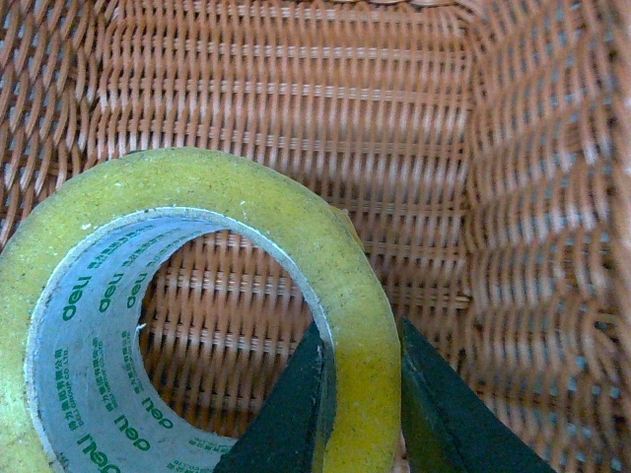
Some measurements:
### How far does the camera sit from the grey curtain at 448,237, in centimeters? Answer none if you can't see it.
none

### how far behind the point at 606,155, depth-wise, is the point at 49,123, in centimeters?
4.1 centimeters

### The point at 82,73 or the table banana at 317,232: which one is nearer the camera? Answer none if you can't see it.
none

### Locate the tape and estimate the distance from the camera (centimeters). Answer none if you can't see it.
245,203, 8.9 centimeters

